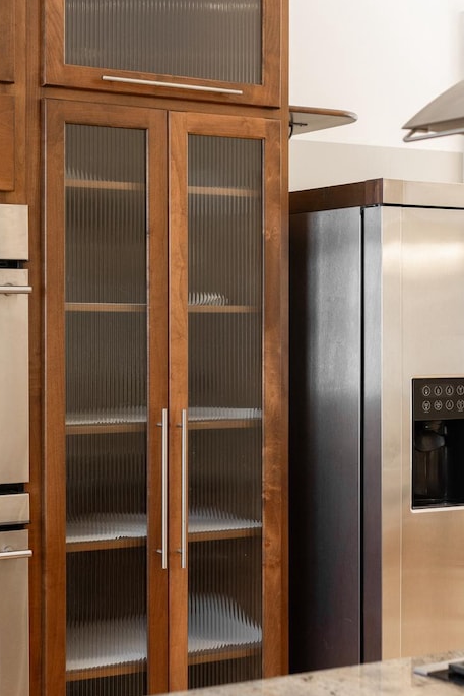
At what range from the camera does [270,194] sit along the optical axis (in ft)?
9.97

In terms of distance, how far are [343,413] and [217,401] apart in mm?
360

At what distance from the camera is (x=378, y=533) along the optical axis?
2.98 meters

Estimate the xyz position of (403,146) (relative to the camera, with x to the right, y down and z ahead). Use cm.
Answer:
(60, -70, 399)

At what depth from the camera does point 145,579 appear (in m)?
2.90

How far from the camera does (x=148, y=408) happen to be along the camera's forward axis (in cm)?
287

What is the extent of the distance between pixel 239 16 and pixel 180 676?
5.64 ft

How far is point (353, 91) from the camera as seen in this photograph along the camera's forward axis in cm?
389

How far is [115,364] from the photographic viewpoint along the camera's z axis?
9.31 feet

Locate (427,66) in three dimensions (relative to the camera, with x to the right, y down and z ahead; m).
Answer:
(0.69, -0.99, 4.03)

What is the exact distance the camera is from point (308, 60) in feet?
12.4

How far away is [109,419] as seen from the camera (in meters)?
2.84

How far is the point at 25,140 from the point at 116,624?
1.21m

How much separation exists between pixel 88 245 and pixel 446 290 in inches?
38.2

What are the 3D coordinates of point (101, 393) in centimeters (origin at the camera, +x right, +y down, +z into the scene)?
(-32, 11, 282)

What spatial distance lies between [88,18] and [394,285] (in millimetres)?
1025

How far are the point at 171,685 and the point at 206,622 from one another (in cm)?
18

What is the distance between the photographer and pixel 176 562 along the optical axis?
2.91 metres
